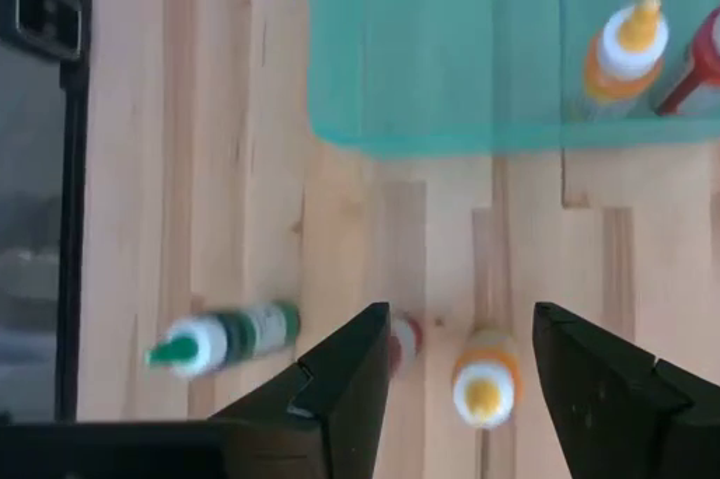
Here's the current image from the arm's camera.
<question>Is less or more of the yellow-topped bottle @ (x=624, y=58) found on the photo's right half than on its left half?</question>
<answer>more</answer>
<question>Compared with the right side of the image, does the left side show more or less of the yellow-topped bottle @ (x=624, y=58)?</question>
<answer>less</answer>
